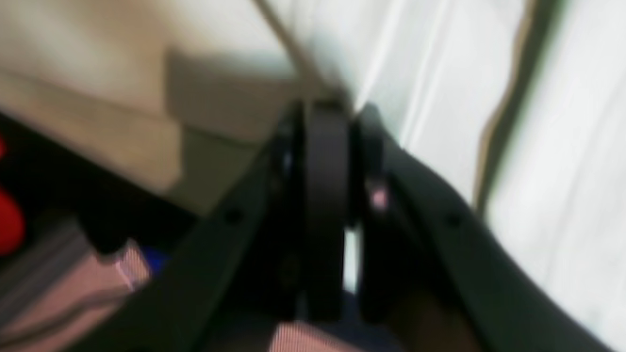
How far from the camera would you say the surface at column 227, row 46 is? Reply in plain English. In camera coordinates, the surface at column 227, row 46 has a depth of 5.3 inches.
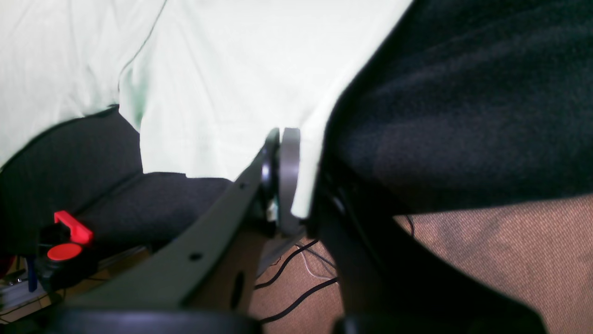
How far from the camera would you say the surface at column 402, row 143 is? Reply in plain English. In camera coordinates, the surface at column 402, row 143 has a depth of 3.9 inches.
